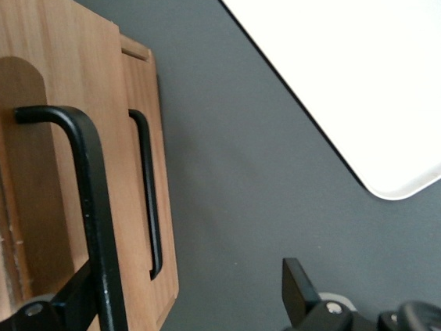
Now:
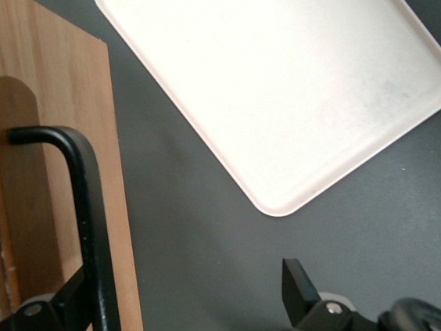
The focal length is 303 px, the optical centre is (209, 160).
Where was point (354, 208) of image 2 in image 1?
out of view
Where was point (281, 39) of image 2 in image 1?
[410, 5]
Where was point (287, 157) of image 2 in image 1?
[406, 137]
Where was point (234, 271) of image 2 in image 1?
[335, 256]
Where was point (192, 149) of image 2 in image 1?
[299, 127]
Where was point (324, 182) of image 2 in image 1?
out of view
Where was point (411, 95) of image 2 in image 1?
out of view
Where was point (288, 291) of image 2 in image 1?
on the gripper
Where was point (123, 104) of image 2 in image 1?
[225, 79]
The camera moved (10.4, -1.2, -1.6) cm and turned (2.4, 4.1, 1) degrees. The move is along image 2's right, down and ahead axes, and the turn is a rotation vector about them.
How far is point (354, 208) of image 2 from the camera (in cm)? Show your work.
Same point in image 1: out of view, so can't triangulate
Estimated depth ≈ 37.5 cm
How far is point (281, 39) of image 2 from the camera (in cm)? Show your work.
Same point in image 1: (410, 5)
Lens distortion: small
With the camera's turn undone = (410, 5) rotated by (-2.4, -4.1, -1) degrees = (374, 24)
Parallax in x = 374 − 281 = 93 px
Pixels from centre = 374 − 209 = 165 px
Depth = (focal length × move right − pixels from centre × move ahead) ÷ parallax = (303 × 10.4 − 165 × (-1.6)) ÷ 93 = (3151.2 − (-264)) ÷ 93 = 3415.2 ÷ 93 = 36.7 cm
